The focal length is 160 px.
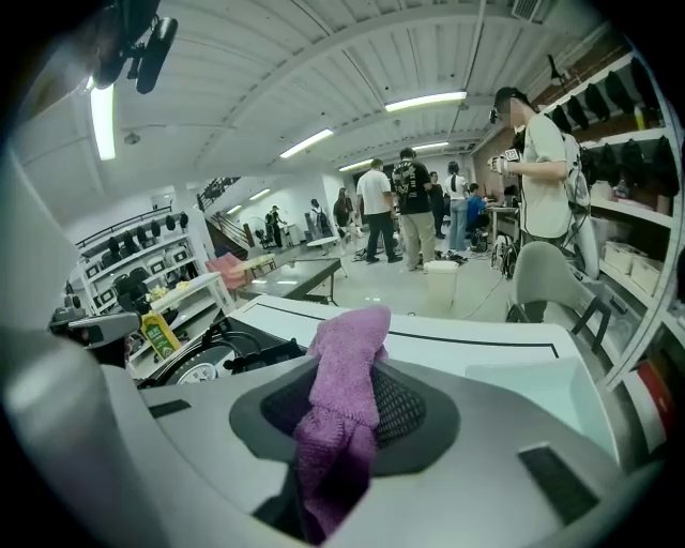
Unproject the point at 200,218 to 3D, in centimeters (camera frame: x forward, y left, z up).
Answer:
(376.7, 440.4, 173.2)

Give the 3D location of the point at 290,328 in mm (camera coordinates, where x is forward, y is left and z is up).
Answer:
(349, 127, -119)

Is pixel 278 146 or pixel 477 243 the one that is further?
pixel 278 146

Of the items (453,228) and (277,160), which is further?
(277,160)

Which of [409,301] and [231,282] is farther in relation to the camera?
[231,282]

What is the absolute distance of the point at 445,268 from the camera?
4.376ft

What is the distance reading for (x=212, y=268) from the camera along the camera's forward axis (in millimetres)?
2667

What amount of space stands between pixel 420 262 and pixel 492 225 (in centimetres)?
211.4

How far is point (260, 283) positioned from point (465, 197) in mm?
3283

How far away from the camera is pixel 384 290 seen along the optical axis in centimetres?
200.5

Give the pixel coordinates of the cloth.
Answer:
[346,369]

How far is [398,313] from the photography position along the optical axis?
1.54m

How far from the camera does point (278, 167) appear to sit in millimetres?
3946

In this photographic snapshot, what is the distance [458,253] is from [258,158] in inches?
197.14

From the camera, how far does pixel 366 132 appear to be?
315.6cm

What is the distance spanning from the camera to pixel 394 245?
3062 mm

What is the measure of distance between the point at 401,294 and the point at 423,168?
1542 millimetres

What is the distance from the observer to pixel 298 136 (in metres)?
2.82
